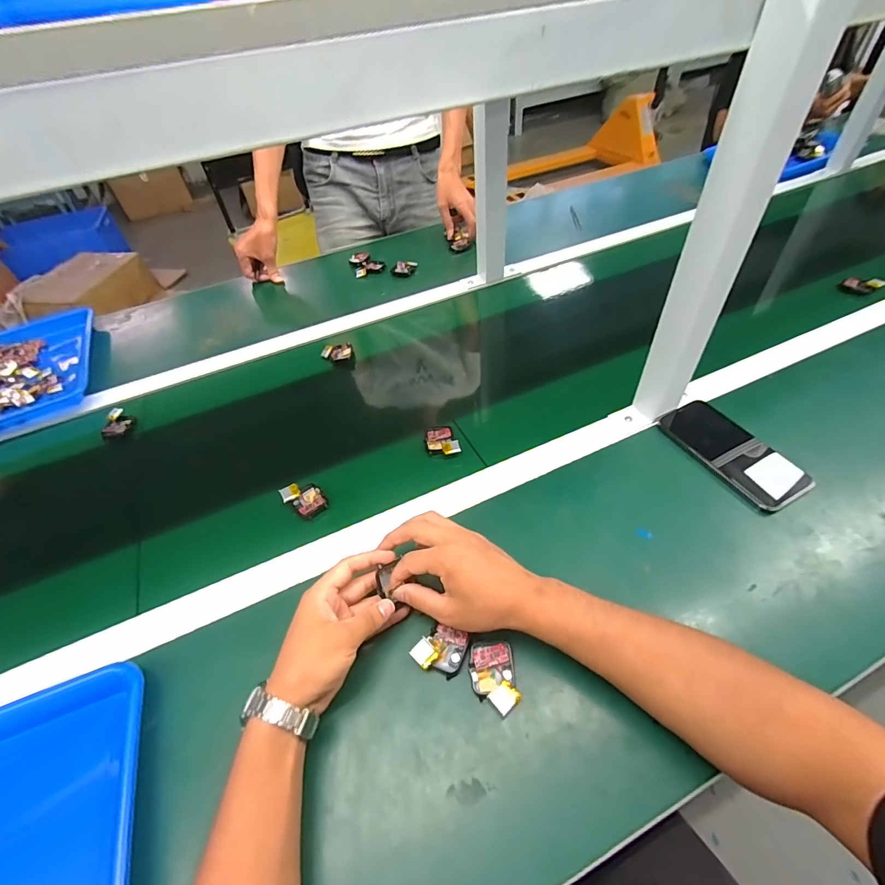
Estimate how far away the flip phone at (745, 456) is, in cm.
51.6
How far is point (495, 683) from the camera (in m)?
0.366
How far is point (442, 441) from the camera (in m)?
0.557
